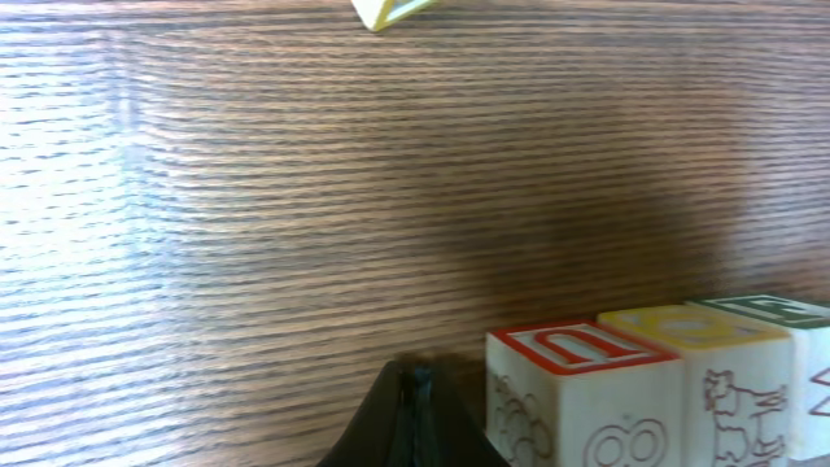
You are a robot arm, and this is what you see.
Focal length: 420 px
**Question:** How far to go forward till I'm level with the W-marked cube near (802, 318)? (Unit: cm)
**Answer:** 1.1 cm

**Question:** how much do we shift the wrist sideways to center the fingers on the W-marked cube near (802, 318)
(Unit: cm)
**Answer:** 9.4 cm right

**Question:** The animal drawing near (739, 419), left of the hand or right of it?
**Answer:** right

